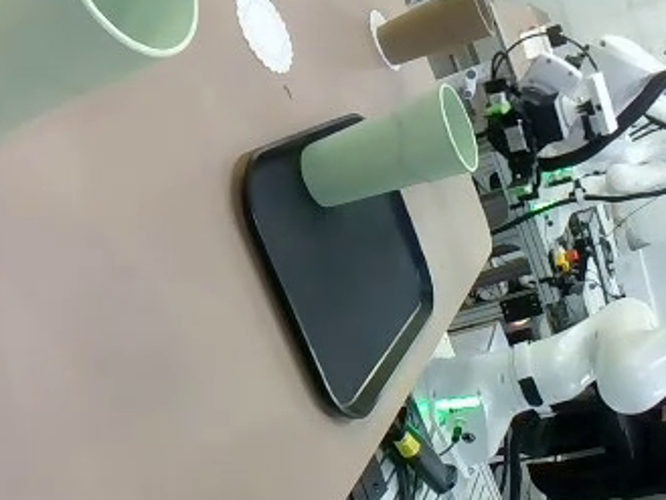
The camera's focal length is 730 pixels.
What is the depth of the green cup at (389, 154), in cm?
70.0
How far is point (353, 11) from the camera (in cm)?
103.5
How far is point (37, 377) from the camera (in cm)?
36.6
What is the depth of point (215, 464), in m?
0.489
